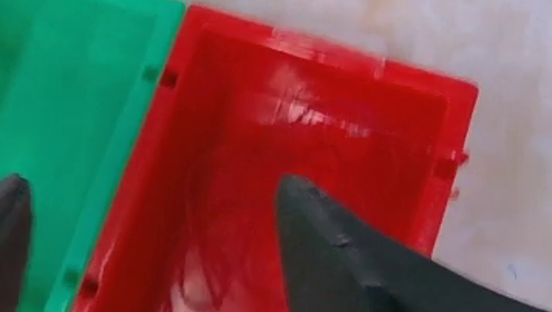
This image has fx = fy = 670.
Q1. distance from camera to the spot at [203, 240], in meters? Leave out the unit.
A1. 0.335

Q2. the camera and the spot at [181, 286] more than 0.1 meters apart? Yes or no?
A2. yes

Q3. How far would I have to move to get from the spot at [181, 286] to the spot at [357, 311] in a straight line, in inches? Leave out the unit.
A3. 9.9

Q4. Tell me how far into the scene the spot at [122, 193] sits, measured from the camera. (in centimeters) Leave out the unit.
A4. 26.4

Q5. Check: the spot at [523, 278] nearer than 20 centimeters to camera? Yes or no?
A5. no

